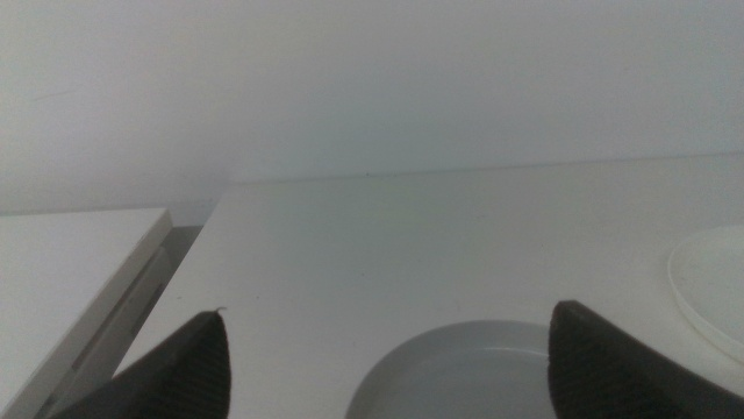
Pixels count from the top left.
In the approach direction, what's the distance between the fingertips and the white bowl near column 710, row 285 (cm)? Moving straight along its axis, the tool tip reaches the level of the white bowl near column 710, row 285 after 25.8 cm.
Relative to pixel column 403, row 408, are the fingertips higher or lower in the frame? In the frame, the fingertips appear higher than pixel column 403, row 408.
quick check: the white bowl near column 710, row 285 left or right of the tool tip Measured against the claw, the white bowl near column 710, row 285 lies right.
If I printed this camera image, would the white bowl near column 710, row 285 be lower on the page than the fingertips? No.
